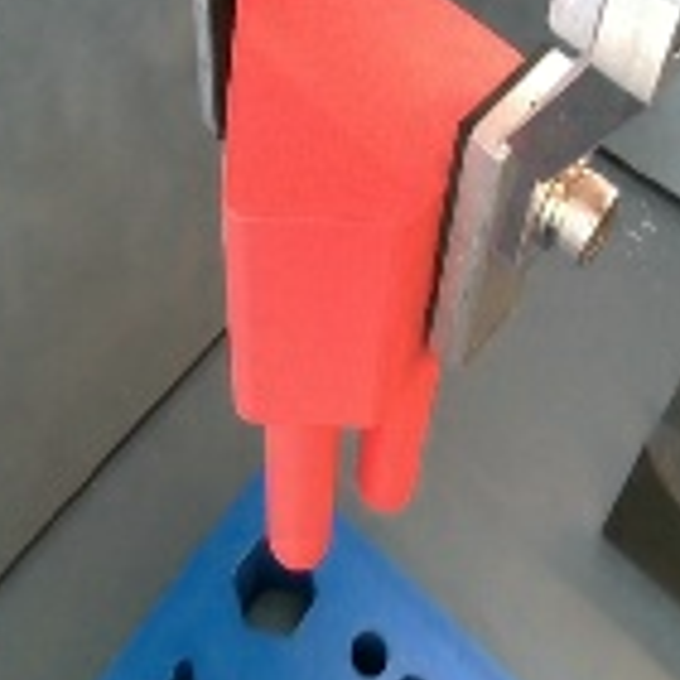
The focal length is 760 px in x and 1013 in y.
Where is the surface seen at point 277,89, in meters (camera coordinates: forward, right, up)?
(0.134, -0.011, 0.033)

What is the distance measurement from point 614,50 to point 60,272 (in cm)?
40.9

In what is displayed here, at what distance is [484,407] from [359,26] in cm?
38.1

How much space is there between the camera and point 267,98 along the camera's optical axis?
0.133 meters

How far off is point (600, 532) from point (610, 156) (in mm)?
258

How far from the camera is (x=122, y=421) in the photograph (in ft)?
1.561

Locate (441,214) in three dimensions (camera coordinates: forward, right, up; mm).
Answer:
(130, 17, 16)

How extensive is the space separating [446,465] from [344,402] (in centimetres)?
35.2

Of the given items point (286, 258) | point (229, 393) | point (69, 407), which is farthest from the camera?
point (229, 393)

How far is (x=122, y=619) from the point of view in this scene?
0.426 metres

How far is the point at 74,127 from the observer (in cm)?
45.3

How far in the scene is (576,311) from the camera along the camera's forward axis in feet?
1.784

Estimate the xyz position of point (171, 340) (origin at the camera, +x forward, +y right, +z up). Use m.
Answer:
(0.495, -0.112, 0.000)

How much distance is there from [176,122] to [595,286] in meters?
0.308

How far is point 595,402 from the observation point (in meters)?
0.508

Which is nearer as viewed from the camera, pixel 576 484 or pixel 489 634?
pixel 489 634

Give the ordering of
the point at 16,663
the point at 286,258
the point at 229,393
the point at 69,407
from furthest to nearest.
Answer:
1. the point at 229,393
2. the point at 69,407
3. the point at 16,663
4. the point at 286,258

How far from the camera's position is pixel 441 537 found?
458mm

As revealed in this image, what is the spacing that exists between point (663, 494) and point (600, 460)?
0.078 metres

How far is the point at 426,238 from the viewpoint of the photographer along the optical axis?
0.427ft

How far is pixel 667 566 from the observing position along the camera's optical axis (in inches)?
17.16

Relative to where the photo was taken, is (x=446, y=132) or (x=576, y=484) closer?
(x=446, y=132)

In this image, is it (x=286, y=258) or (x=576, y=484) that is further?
(x=576, y=484)
